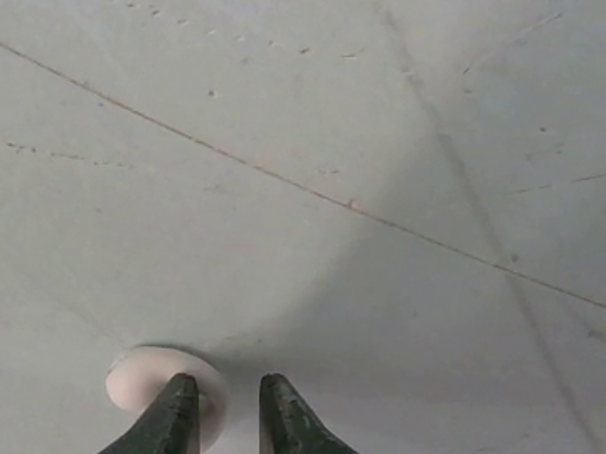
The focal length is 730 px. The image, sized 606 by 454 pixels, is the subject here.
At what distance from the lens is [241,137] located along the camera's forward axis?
116 mm

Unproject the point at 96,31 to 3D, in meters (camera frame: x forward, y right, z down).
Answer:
(0.107, -0.031, -0.029)

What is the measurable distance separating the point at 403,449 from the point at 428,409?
0.016m

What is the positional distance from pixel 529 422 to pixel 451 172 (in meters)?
0.065

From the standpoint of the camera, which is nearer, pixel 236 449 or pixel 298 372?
pixel 298 372

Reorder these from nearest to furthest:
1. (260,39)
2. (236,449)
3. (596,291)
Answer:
1. (260,39)
2. (596,291)
3. (236,449)

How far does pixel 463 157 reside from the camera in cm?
11.4

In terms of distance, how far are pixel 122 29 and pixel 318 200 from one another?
41 millimetres

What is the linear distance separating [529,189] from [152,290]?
0.231ft

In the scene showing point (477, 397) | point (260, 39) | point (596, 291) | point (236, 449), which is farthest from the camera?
point (236, 449)

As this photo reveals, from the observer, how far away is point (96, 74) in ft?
0.366

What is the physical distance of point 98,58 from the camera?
11.0 cm

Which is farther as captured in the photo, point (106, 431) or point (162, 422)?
point (106, 431)

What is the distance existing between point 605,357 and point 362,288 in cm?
4.7

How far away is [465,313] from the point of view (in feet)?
0.441

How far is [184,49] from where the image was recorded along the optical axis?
10.7 cm

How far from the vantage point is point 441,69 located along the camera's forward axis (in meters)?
0.106

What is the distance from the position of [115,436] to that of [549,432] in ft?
0.330

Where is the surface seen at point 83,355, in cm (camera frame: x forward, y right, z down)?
(15.5, -4.9, 2.8)

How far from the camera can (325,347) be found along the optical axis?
14.4cm

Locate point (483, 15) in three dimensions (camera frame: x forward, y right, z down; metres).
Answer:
(0.101, 0.023, -0.027)

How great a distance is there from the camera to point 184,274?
136 mm

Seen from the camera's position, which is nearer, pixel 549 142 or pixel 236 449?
pixel 549 142
